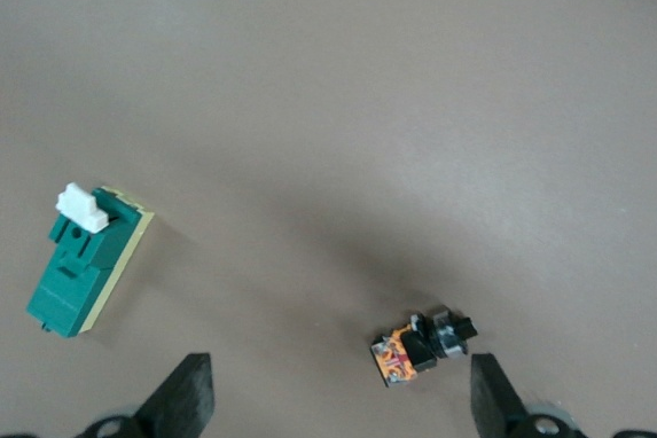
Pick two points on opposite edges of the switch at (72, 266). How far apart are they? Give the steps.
Physical size ~ 12.4 cm
Edges: (41, 325), (114, 191)
Apparent size = sqrt((114 - 41)**2 + (325 - 191)**2) = 153 px
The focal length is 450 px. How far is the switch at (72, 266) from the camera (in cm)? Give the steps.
Depth = focal length * physical size / apparent size = 450 * 12.4 / 153 = 36.5 cm
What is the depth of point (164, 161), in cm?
37.2
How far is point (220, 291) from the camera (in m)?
0.370
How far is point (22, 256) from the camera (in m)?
0.390
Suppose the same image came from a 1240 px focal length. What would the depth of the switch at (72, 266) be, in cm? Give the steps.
Depth = focal length * physical size / apparent size = 1240 * 12.4 / 153 = 100.5 cm
